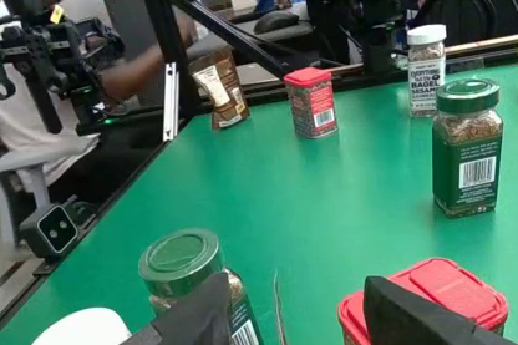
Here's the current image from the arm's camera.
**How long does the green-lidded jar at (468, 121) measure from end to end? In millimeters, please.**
roughly 112 mm

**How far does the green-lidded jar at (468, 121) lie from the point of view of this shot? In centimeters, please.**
roughly 30.5 cm

